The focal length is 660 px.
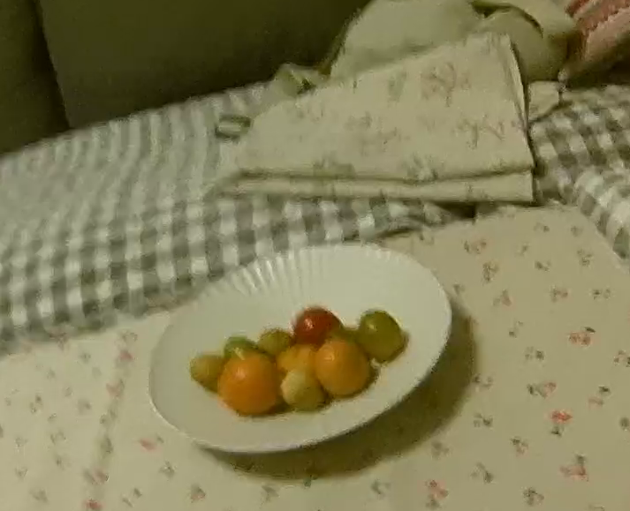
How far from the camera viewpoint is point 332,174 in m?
0.590

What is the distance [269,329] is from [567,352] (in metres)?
0.208

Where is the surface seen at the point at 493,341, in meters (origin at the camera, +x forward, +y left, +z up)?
(0.435, -0.122, -0.054)

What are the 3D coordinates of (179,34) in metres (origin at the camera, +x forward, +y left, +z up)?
(0.976, 0.196, 0.350)

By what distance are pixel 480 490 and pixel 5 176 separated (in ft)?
2.778

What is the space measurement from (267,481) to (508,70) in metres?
0.473

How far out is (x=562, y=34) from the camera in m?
0.611

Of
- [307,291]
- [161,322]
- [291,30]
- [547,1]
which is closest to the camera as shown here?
[307,291]

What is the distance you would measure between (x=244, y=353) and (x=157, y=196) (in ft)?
0.906

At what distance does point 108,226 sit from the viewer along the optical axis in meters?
0.624

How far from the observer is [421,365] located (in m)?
0.385

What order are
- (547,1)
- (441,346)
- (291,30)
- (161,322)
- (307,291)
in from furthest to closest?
(291,30)
(547,1)
(161,322)
(307,291)
(441,346)

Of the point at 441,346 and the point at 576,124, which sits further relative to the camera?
the point at 576,124

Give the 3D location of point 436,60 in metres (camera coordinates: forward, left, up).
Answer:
(0.674, -0.131, 0.209)

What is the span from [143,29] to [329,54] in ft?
0.971

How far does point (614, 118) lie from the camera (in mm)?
589

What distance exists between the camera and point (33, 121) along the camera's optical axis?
3.385 feet

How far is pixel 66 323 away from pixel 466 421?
14.76 inches

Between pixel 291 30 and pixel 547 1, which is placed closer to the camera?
pixel 547 1

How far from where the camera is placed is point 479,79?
0.646 meters

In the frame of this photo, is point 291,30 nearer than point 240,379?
No

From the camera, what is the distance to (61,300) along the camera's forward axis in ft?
1.905

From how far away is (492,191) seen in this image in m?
0.547
